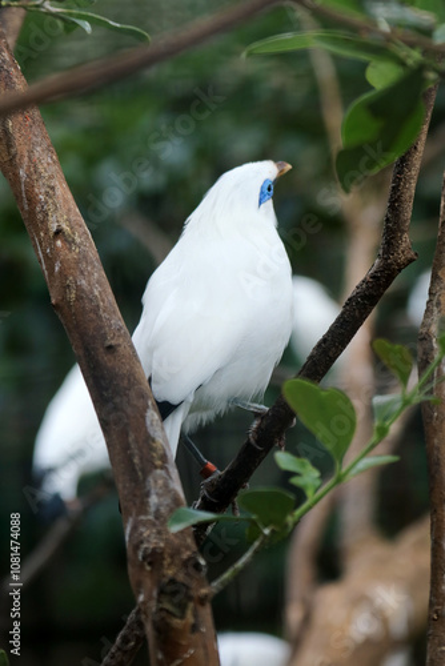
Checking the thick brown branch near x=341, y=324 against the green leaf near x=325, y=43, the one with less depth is the green leaf.
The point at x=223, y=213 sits 4.3 ft from the camera.
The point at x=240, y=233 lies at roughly 4.2 ft from the camera.
